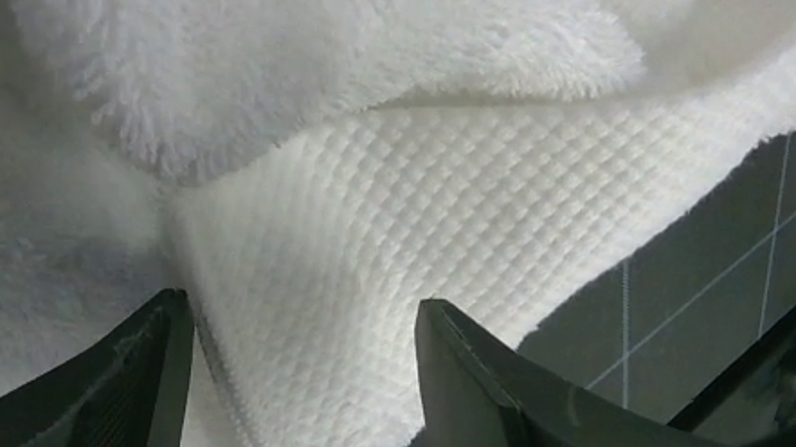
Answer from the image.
I'd like the distance from the camera to the white towel at [499, 4]. I need it in inches. Just the number.
Answer:
4.4
how far left or right do the fingers have to go to be in line with the white towel at [499, 4]
I need it in inches.
Answer:
1.3 right
